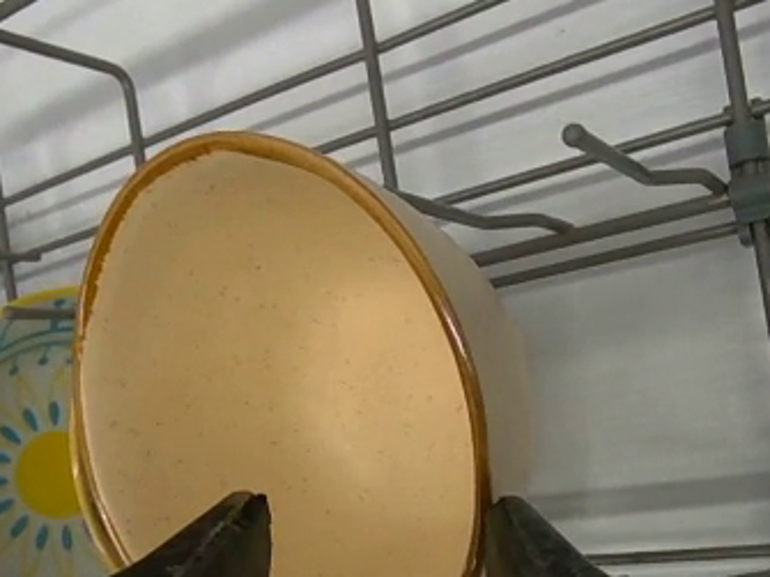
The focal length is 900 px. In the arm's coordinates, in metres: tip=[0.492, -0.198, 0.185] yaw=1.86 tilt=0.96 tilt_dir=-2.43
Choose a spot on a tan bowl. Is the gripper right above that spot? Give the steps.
Tan bowl: pixel (267, 396)
Going straight down, the gripper lands at: (633, 439)
Gap right in the image: about -0.059 m
Gap up in the image: about 0.016 m
Image right, in the arm's axes = (cos(yaw), sin(yaw)) = (cos(1.86), sin(1.86)) = (-0.285, 0.958)
Image up, in the arm's axes = (-sin(yaw), cos(yaw)) = (-0.958, -0.285)
Move = gap right * image right + gap up * image up = -0.059 * (-0.285, 0.958) + 0.016 * (-0.958, -0.285) = (0.001, -0.061) m
Target = tip + move = (0.492, -0.198) + (0.001, -0.061) = (0.493, -0.259) m
Length of the move = sqrt(0.001^2 + (-0.061)^2) = 0.061 m
Lined up (within 0.02 m)? 0.061 >= 0.02, so no
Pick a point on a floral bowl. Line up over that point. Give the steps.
Floral bowl: pixel (5, 463)
Going straight down, the gripper lands at: (633, 439)
Gap right in the image: about -0.192 m
Gap up in the image: about -0.008 m
Image right, in the arm's axes = (cos(yaw), sin(yaw)) = (cos(1.86), sin(1.86)) = (-0.285, 0.958)
Image up, in the arm's axes = (-sin(yaw), cos(yaw)) = (-0.958, -0.285)
Move = gap right * image right + gap up * image up = -0.192 * (-0.285, 0.958) + (-0.008) * (-0.958, -0.285) = (0.062, -0.182) m
Target = tip + move = (0.492, -0.198) + (0.062, -0.182) = (0.554, -0.380) m
Length of the move = sqrt(0.062^2 + (-0.182)^2) = 0.192 m
Lined up already (within 0.02 m)? 0.192 >= 0.02, so no
